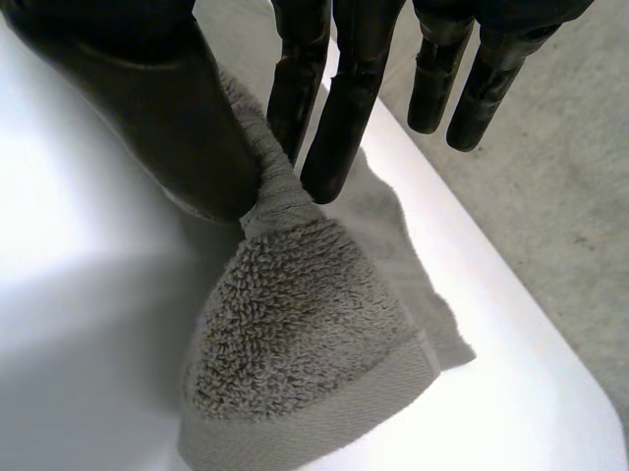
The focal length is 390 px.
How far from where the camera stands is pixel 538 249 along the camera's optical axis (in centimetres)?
60.4

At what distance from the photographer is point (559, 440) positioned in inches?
14.70

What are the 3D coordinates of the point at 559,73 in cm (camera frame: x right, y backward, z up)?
(35.8, -55.2, 23.0)

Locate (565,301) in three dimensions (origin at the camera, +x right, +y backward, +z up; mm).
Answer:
(393, -592, -107)

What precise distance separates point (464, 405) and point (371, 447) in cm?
11.8

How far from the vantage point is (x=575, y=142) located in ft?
1.819

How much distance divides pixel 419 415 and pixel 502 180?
0.481 metres

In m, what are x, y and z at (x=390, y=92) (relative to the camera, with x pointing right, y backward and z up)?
(0.144, -0.699, 0.253)

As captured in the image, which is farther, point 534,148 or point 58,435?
point 534,148

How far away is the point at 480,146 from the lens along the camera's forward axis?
627mm

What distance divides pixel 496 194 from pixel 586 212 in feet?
0.407

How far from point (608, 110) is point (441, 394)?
493 mm

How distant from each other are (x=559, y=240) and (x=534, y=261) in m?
0.048

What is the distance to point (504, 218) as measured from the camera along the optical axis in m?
0.624

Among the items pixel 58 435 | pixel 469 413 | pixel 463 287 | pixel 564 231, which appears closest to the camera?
pixel 58 435

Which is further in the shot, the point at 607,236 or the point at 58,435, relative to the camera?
the point at 607,236

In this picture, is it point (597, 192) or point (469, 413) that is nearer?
point (469, 413)

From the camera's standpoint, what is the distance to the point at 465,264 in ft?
1.598

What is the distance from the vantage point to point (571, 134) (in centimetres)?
55.6

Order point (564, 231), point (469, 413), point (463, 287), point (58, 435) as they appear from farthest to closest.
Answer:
point (564, 231), point (463, 287), point (469, 413), point (58, 435)

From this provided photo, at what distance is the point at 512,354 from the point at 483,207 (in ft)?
0.958

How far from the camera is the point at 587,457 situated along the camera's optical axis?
398 mm

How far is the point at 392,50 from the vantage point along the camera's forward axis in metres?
0.683
